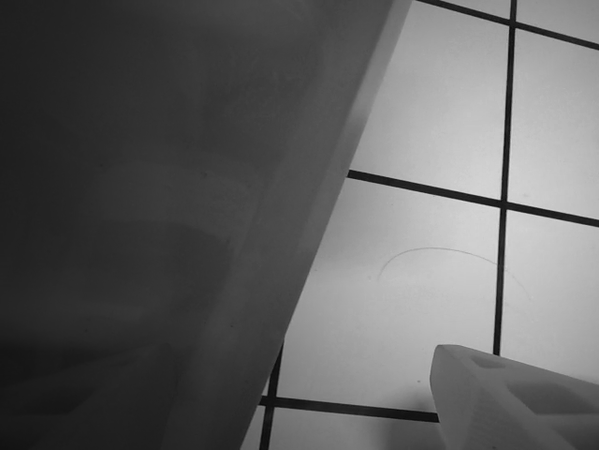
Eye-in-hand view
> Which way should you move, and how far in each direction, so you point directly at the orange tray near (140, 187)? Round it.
Approximately 6 cm left and 2 cm up.
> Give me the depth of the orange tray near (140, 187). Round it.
Approximately 14 cm.
